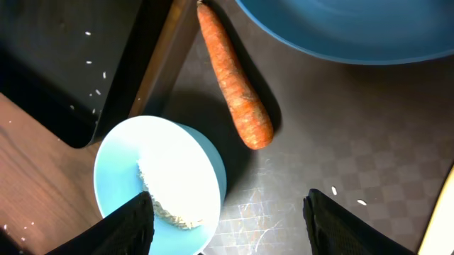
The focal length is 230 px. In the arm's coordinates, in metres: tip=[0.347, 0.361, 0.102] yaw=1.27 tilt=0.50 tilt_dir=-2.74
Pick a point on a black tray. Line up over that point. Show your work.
Black tray: pixel (60, 34)
Where the gripper would land: (267, 161)
Offset right in the image ≈ -0.239 m
Offset up in the image ≈ 0.131 m
Image right, in the arm's axes = (cos(yaw), sin(yaw)) = (cos(1.27), sin(1.27)) = (0.296, 0.955)
Image up, in the arm's axes = (-sin(yaw), cos(yaw)) = (-0.955, 0.296)
Move = offset right × image right + offset up × image up = -0.239 × (0.296, 0.955) + 0.131 × (-0.955, 0.296) = (-0.196, -0.189) m
Target = tip + move = (0.347, 0.361) + (-0.196, -0.189) = (0.151, 0.172) m
Length of the move = √((-0.196)² + (-0.189)²) = 0.272 m
Lined up already (within 0.02 m)? 0.272 ≥ 0.02, so no
